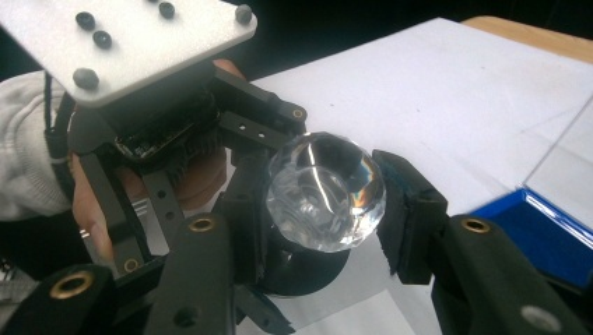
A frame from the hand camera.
Question: If I'm looking through this camera, how far away is pixel <434, 166>? Answer in m. Digits only.
Answer: 0.262

Question: From where the camera is, is pixel <161, 18> the more distant one compared to pixel <438, 129>? Answer yes or no.
Answer: no

Question: How far off is pixel <211, 183> from pixel <438, 129>? Answer in m. Digits only.
Answer: 0.229

Question: Tell me whether pixel <427, 124> is closer to the camera than pixel <211, 183>. Answer yes or no.
Answer: no

Question: At what distance from the camera does pixel <81, 94> appear? Answer in m. Digits only.
Answer: 0.082

Question: Guess how far pixel <399, 260> is from the lens. Answer in m. Digits only.
Answer: 0.086

Question: Distance of pixel <81, 94> relative to pixel <161, 18>? Answer in m. Digits only.
Answer: 0.034

